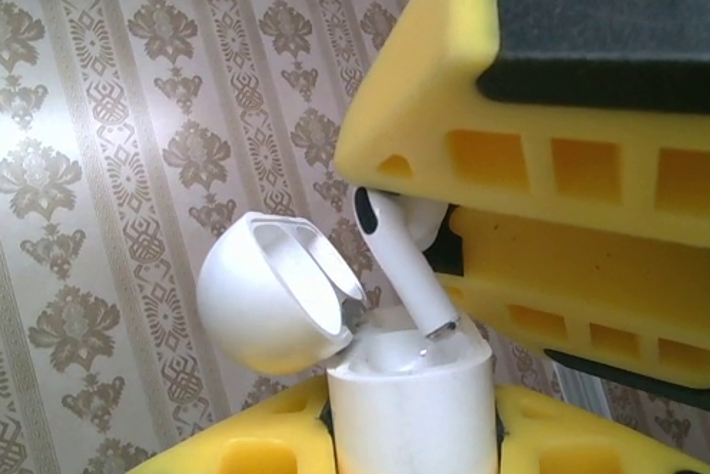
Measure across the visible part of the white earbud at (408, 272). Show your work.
True span: about 2.3 cm
Endpoints: (364, 189), (440, 330)
Span in pixels = sqrt((440 - 364)^2 + (330 - 189)^2) = 160 px
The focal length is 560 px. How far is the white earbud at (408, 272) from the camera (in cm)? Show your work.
Depth = focal length * true span / span in pixels = 560 * 2.3 / 160 = 8.1 cm
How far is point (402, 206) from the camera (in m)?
0.082
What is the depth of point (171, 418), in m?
0.504
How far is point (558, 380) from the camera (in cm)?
79.3
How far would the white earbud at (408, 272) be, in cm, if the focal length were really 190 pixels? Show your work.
Depth = focal length * true span / span in pixels = 190 * 2.3 / 160 = 2.7 cm
